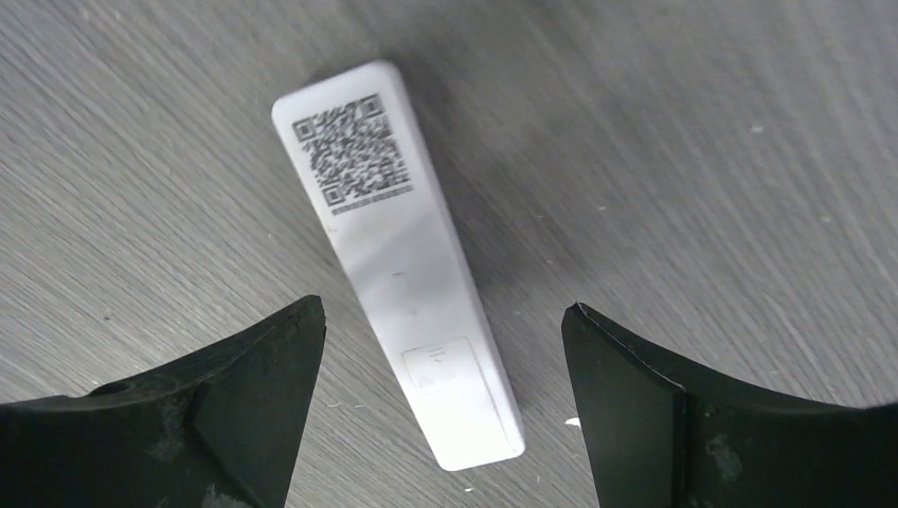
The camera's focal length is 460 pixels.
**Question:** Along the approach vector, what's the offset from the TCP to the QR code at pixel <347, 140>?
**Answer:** 2.2 cm.

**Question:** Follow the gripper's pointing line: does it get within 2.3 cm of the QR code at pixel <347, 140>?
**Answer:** No.

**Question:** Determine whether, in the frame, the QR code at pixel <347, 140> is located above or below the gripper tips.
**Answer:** Above.

